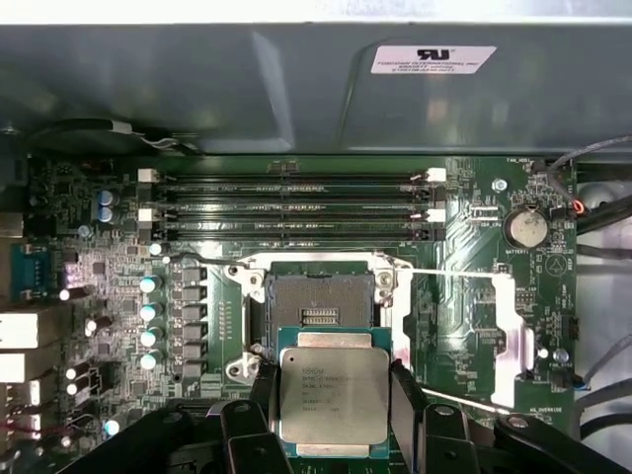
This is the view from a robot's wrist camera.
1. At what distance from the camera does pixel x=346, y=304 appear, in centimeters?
21.5 cm
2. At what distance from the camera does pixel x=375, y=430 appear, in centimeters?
15.3 cm
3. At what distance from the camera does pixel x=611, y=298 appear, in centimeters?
23.4 cm
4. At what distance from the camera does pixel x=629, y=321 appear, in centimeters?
23.4 cm
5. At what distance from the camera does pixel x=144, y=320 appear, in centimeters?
21.9 cm
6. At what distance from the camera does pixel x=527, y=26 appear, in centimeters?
8.8 cm
